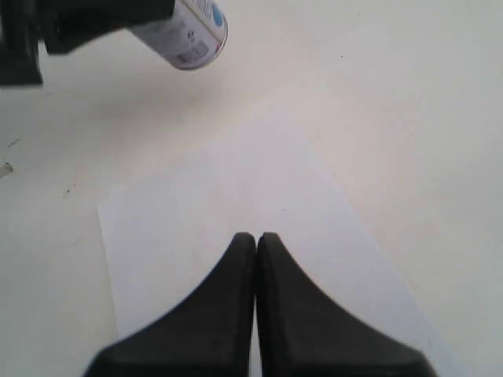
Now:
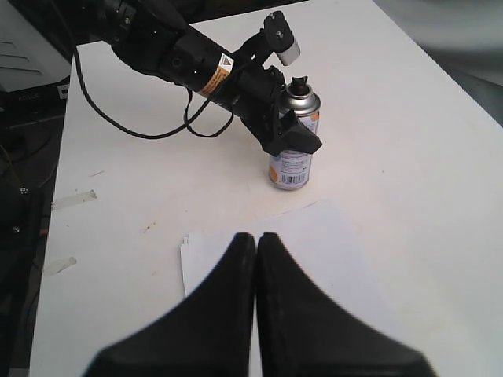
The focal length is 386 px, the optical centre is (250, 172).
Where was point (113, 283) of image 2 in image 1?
[29, 264]
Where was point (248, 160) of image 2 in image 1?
[179, 85]
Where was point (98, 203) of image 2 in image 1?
[15, 175]
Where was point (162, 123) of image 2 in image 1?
[82, 69]
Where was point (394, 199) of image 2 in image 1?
[359, 87]
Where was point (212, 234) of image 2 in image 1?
[138, 182]
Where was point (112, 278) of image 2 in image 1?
[28, 258]
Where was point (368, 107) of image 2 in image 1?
out of view
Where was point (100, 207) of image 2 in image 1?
[16, 180]
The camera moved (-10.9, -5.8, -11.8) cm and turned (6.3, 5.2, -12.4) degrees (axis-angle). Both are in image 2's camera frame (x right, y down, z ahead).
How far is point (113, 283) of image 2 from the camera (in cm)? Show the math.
Match in image 1: (29, 264)
Lens distortion: small
Corrected for the turn = (29, 264) rotated by (-6.3, -5.2, 12.4) degrees = (-48, 258)
Shift in x = -48 - 113 = -161 px
Pixels from centre = -48 - 250 = -298 px
Depth = (focal length · move right - pixels from centre · move ahead) / shift = (386 · (-10.9) - (-298) · (-11.8)) / (-161) = (-4207.4 - 3516.4) / (-161) = -7723.8 / (-161) = 48.0 cm
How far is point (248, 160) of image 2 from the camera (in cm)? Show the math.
Match in image 1: (179, 85)
Lens distortion: small
Corrected for the turn = (179, 85) rotated by (-6.3, -5.2, 12.4) degrees = (160, 110)
Shift in x = 160 - 248 = -88 px
Pixels from centre = 160 - 250 = -90 px
Depth = (focal length · move right - pixels from centre · move ahead) / shift = (386 · (-10.9) - (-90) · (-11.8)) / (-88) = (-4207.4 - 1062) / (-88) = -5269.4 / (-88) = 59.9 cm
